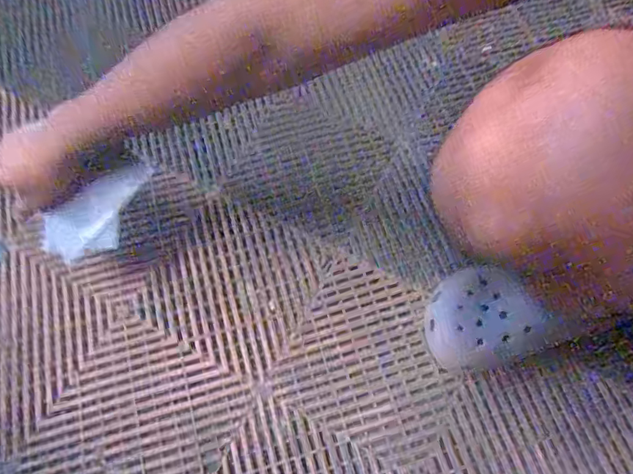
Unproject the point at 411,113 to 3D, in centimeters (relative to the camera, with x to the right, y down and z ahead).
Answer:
(14.4, -18.5, 72.5)

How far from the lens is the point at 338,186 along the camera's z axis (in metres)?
0.682

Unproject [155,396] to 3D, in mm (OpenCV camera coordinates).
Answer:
(-187, 187, 556)

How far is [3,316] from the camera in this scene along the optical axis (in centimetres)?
60.9

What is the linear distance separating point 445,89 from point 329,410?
48.9 cm

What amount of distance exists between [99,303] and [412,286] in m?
0.397

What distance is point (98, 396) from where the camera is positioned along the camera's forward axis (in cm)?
55.7

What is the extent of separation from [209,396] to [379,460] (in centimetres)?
20.5

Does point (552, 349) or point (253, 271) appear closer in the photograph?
point (552, 349)

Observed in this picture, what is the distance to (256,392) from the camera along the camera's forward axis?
0.558 m

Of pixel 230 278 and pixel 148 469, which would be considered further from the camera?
pixel 230 278

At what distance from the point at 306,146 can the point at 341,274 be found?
0.204 m

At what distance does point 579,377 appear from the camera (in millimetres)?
544

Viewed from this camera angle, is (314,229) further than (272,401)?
Yes

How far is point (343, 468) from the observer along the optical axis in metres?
0.516

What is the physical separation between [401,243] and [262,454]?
1.017 feet

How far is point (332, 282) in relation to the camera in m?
0.618

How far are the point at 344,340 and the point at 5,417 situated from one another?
0.401 meters

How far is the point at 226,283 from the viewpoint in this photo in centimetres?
62.1

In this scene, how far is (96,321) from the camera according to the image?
0.598 meters

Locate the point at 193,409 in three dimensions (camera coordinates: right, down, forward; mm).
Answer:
(-142, 200, 551)
